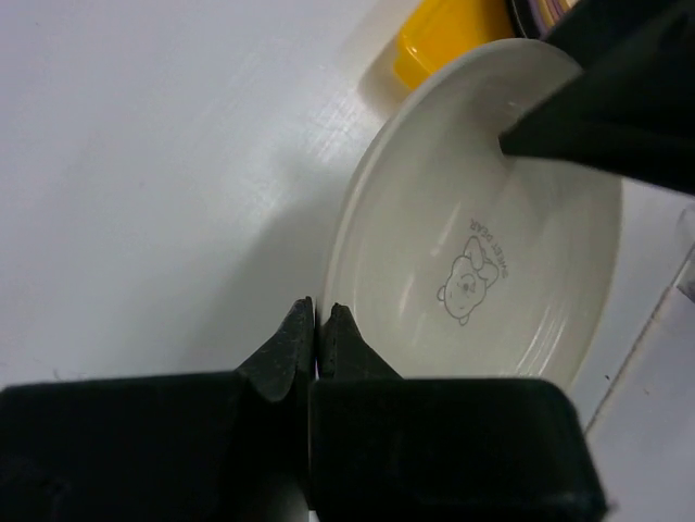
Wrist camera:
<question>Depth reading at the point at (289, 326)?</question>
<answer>Approx. 114 mm.</answer>
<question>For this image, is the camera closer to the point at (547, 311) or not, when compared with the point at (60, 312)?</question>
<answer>Yes.</answer>
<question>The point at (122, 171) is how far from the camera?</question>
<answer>Approx. 345 mm.</answer>
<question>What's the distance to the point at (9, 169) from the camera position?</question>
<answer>Approx. 323 mm.</answer>
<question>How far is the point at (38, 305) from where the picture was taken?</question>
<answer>Approx. 332 mm.</answer>
